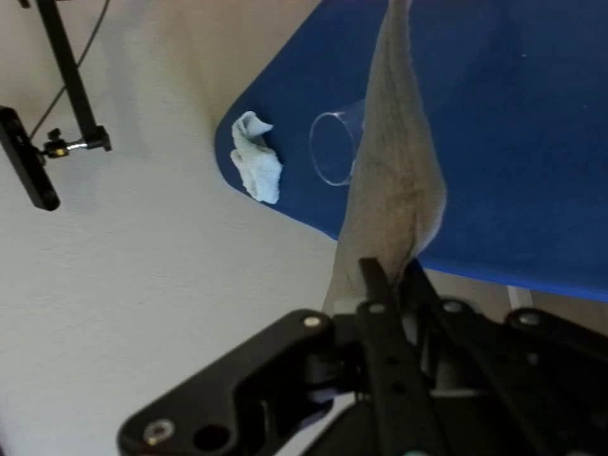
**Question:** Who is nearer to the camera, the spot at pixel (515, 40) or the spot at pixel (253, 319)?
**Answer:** The spot at pixel (515, 40).

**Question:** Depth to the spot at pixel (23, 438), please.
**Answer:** 83.0 centimetres.

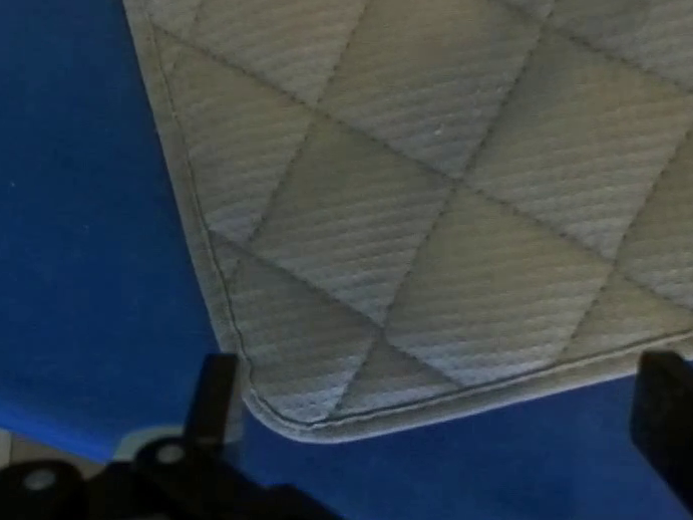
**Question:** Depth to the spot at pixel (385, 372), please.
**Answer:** 25.4 centimetres.

